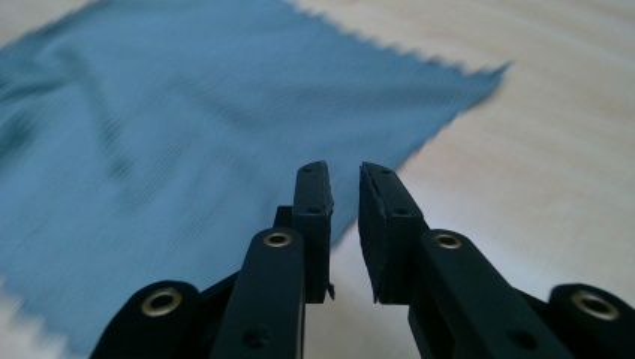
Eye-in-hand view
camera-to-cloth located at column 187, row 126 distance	7 inches
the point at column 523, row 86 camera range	7 inches
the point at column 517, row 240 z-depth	6 inches
